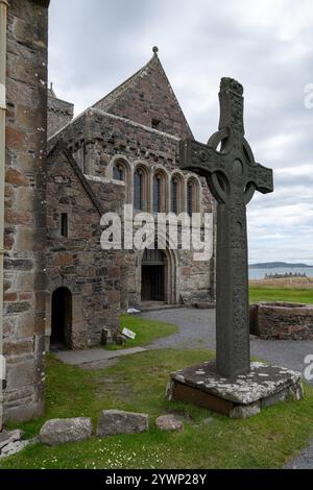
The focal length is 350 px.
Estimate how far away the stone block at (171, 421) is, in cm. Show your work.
Endpoints: (155, 422), (183, 422)
True span ~ 33.6 cm
Apparent span = 183 - 155 = 28 px
Distance = focal length * true span / apparent span = 350 * 33.6 / 28 = 420.0 cm
